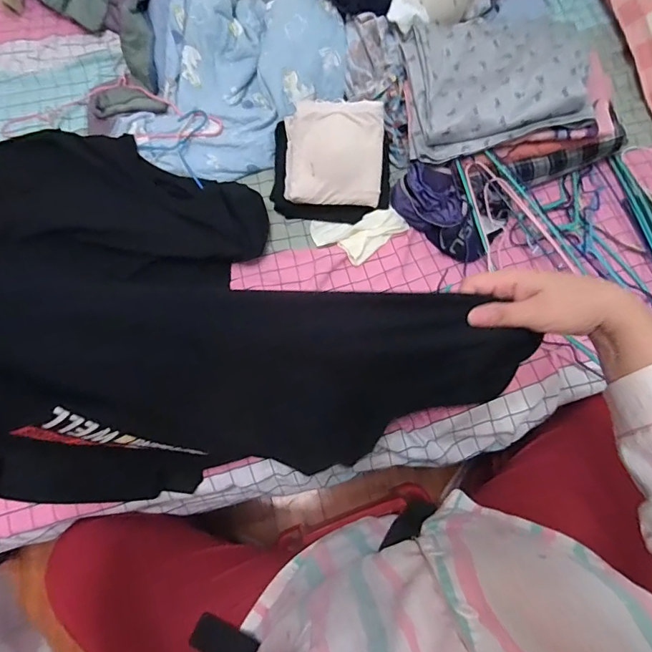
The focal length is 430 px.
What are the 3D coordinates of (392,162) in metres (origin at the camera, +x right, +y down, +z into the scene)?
(0.125, -0.308, 0.806)

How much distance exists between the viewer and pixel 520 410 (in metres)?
0.66

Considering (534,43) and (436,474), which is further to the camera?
(436,474)

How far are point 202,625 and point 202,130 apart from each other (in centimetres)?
74.7

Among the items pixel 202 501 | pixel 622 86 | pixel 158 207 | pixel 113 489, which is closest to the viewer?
pixel 113 489

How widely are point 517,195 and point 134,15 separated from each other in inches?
28.53

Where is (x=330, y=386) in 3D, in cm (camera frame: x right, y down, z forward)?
(0.6, 8.4, 60.4)

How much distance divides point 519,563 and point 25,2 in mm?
1288

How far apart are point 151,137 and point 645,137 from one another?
93.4 cm

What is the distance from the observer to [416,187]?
72.9cm

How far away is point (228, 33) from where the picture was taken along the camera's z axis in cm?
79.7

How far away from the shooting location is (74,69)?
0.84m

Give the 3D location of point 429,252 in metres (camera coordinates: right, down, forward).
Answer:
(0.178, -0.127, 0.743)

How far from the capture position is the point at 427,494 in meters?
1.07

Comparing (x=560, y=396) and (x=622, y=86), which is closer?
(x=560, y=396)

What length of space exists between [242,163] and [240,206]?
12.4 cm

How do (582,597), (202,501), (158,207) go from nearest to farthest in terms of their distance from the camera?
(582,597) < (202,501) < (158,207)

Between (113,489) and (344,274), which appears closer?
(113,489)

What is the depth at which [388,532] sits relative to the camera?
451 mm

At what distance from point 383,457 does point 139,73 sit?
0.82 m

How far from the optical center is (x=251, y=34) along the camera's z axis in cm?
80.5

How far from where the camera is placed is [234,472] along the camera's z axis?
0.62m

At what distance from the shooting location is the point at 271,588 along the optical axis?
512mm
